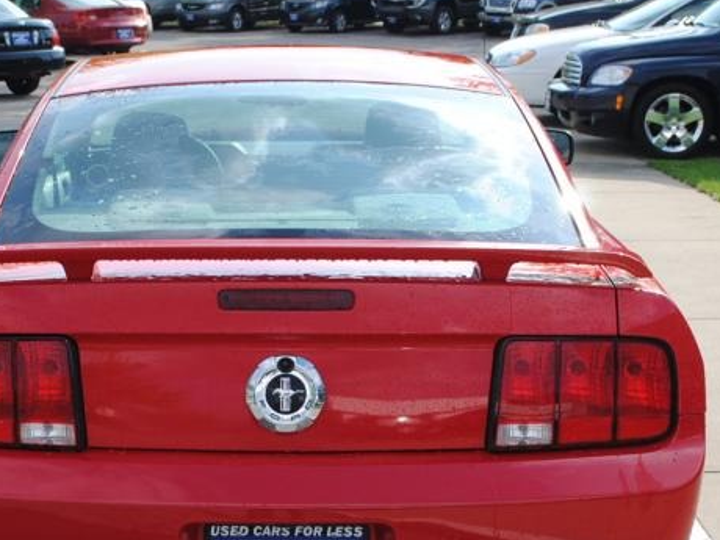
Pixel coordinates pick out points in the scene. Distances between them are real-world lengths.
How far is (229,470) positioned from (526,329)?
2.38ft

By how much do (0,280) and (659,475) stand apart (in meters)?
1.55

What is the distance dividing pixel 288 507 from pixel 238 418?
0.23 m

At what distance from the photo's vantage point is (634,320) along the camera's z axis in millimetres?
3564

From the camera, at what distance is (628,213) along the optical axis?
1154 cm

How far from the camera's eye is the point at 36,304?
3429 millimetres

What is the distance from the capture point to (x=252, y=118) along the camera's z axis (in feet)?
14.6

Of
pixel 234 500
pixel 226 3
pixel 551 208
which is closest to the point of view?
pixel 234 500

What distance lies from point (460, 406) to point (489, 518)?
0.83 feet

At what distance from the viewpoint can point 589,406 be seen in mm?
3530

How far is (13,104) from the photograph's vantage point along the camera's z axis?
850 inches

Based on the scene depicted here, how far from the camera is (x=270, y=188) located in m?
4.07

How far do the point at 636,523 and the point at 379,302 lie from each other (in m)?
0.77

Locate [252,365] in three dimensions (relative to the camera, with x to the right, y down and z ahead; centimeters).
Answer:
(-23, 21, 339)

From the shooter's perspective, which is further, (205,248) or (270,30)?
(270,30)

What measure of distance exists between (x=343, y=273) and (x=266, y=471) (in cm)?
47

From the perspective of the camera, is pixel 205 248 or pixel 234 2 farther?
pixel 234 2

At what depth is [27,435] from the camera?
343cm

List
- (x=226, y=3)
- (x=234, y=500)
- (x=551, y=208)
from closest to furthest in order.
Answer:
(x=234, y=500) < (x=551, y=208) < (x=226, y=3)

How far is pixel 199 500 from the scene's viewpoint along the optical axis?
131 inches

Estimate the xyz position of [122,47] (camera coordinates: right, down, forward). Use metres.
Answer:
(-4.43, -4.15, 29.12)

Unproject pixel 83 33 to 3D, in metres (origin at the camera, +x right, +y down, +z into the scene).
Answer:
(-4.94, -4.22, 27.81)

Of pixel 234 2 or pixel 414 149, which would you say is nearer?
pixel 414 149
